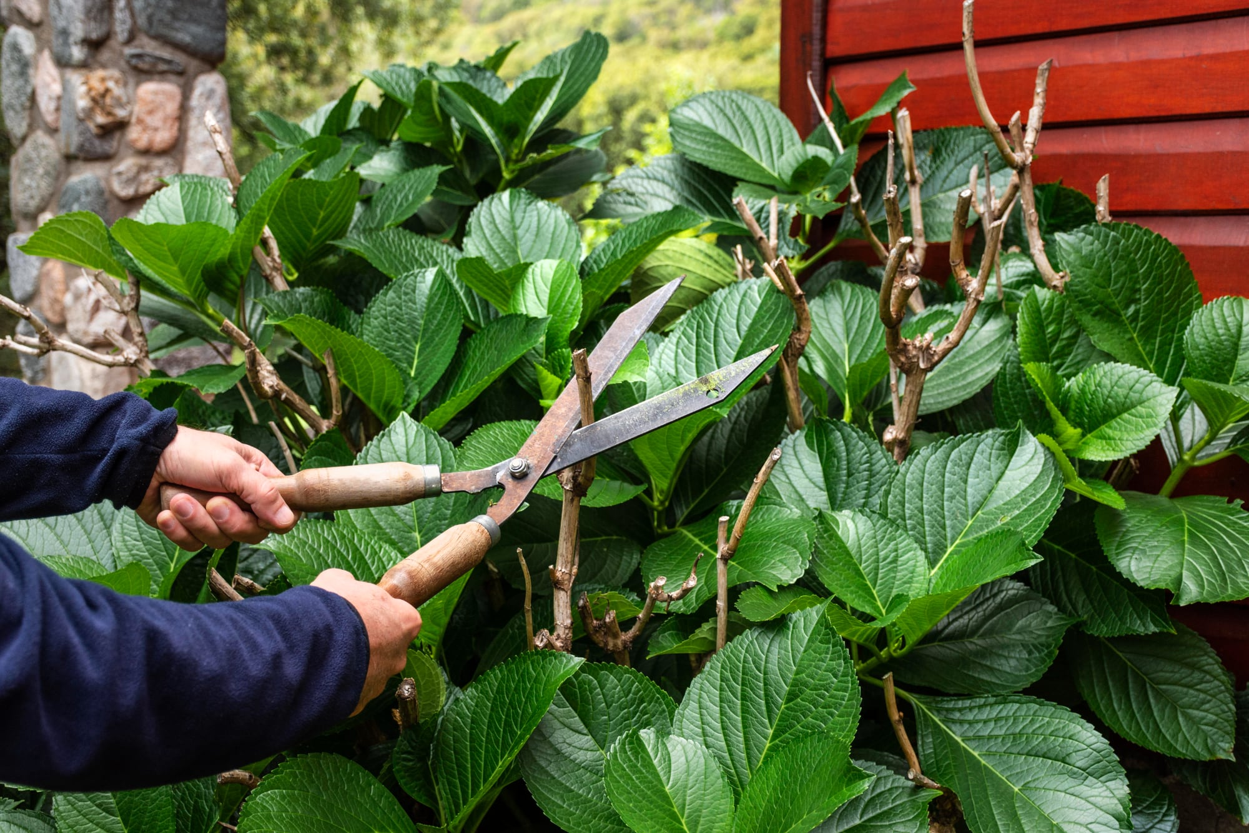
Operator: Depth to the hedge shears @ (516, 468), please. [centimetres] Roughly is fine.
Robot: 88 centimetres
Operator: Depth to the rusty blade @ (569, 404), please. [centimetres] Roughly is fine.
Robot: 90 centimetres
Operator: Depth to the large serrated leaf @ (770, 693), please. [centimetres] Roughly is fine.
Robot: 82 centimetres
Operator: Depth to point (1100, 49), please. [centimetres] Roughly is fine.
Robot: 126 centimetres
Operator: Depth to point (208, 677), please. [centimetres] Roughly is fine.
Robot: 63 centimetres
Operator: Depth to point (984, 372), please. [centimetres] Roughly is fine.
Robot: 107 centimetres
